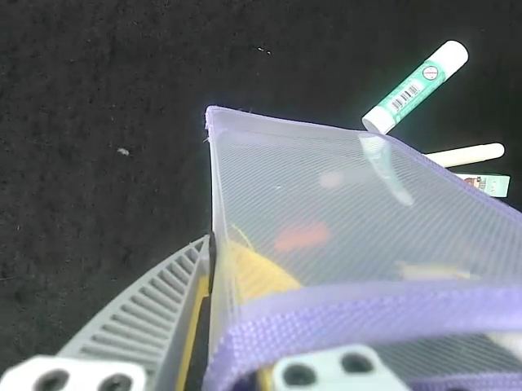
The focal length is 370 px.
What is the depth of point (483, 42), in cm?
26.7
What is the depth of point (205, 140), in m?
0.264
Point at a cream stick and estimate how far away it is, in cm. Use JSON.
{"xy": [465, 154], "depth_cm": 27.6}
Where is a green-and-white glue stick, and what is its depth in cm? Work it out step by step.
Position in the image: (416, 89)
Endpoints: (369, 131), (462, 46)
Apparent size = √((462 - 369)² + (131 - 46)²) = 126 px
Real size ≈ 8.7 cm
Depth = focal length · real size / apparent size = 370 · 8.7 / 126 = 25.5 cm
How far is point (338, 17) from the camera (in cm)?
25.7
